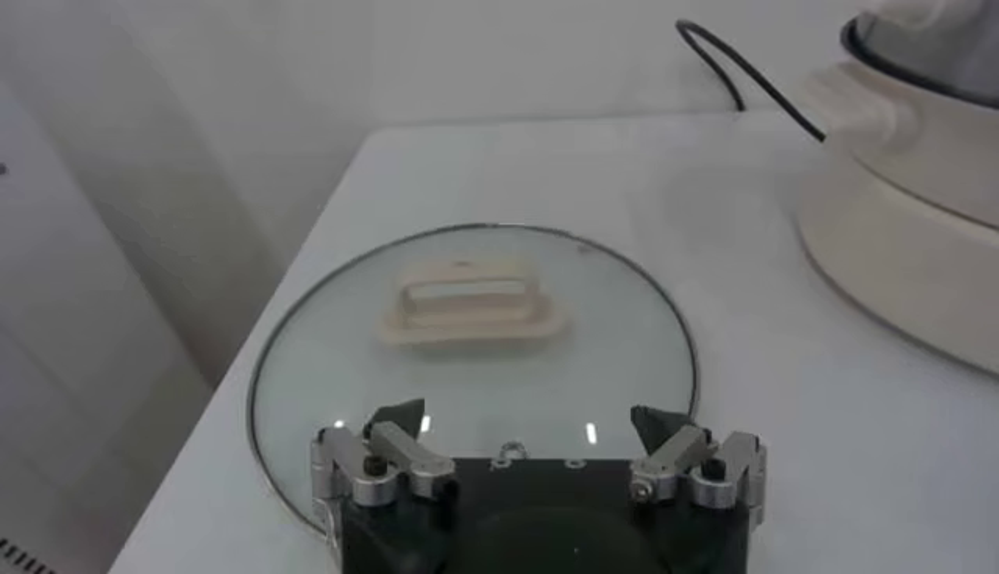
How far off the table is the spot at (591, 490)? 13 centimeters.
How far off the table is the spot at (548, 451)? 0 centimeters.
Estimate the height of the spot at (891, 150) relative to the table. 11 centimeters.
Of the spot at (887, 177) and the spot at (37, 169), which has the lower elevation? The spot at (37, 169).
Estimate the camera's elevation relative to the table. 25 centimeters.
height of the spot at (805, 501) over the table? 0 centimeters.
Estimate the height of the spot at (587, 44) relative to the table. 8 centimeters.
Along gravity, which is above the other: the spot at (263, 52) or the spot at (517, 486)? The spot at (517, 486).
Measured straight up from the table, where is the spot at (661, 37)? 9 centimeters.
